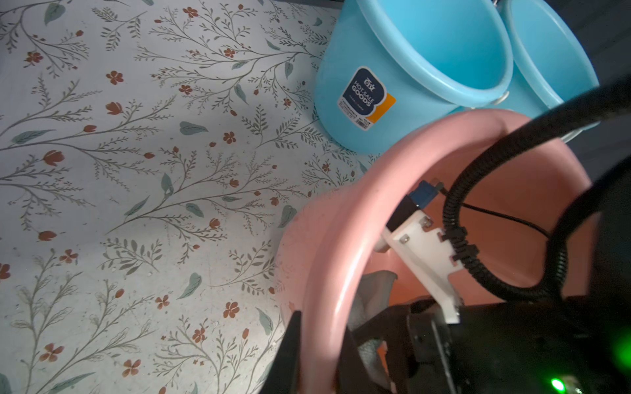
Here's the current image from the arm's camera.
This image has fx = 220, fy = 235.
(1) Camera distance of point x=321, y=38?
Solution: 16 in.
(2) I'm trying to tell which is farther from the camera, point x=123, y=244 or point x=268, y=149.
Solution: Point x=268, y=149.
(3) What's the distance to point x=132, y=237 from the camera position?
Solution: 9 in.
